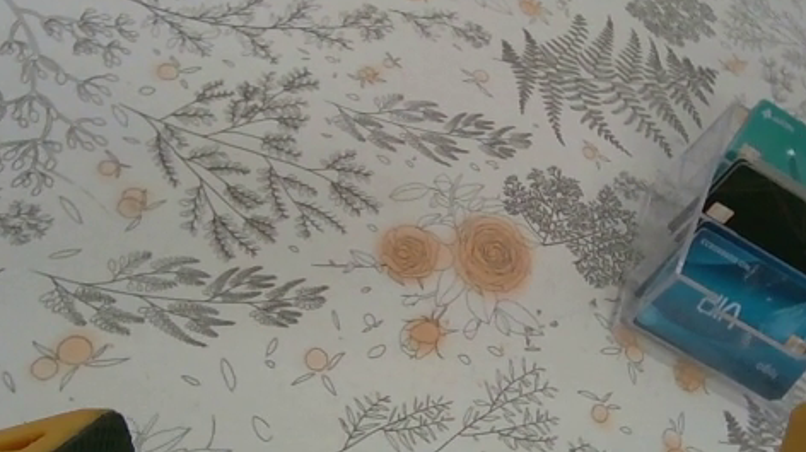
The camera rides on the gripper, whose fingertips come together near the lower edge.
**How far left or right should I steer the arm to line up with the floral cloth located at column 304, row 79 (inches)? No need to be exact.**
3 inches left.

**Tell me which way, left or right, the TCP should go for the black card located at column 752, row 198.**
Right.

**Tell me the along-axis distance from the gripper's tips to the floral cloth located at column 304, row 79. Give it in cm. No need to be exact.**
25 centimetres.

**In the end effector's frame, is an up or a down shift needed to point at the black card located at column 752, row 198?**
Down.

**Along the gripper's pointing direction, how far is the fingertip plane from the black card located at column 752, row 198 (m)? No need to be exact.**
0.22 metres.

